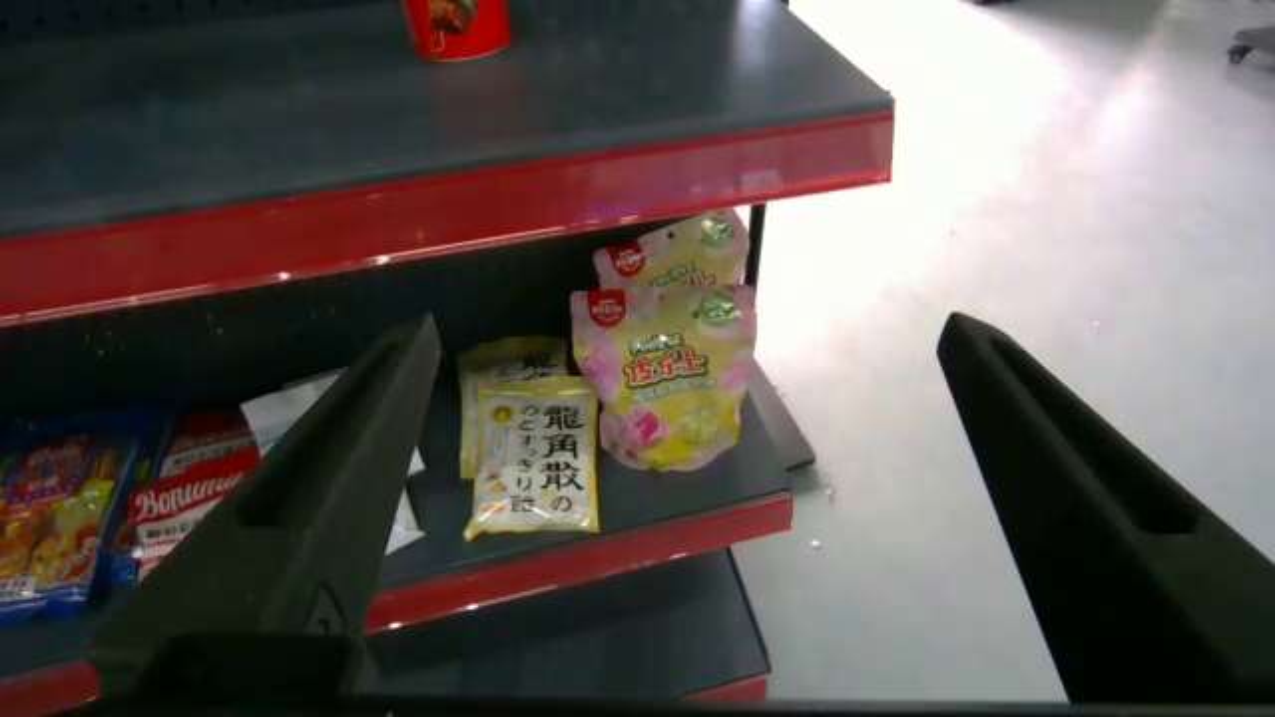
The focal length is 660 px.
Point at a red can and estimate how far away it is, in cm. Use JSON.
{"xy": [453, 40], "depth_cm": 42.2}
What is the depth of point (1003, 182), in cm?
206.3
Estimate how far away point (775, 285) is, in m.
1.776
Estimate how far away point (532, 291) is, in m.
0.804
